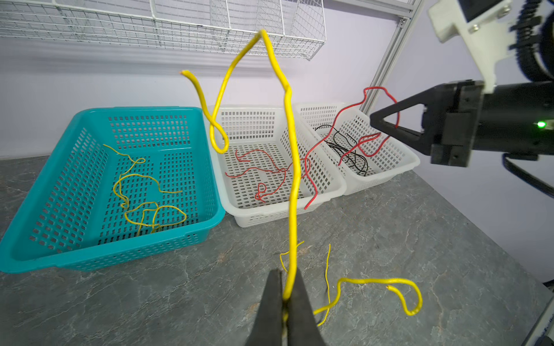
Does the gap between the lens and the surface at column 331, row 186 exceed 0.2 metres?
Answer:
Yes
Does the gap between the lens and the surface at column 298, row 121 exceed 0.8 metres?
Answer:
No
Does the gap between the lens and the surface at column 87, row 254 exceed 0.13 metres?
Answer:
Yes
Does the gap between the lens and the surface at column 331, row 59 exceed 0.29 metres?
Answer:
Yes
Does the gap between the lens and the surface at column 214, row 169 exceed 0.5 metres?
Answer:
No
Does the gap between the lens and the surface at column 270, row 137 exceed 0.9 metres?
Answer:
No
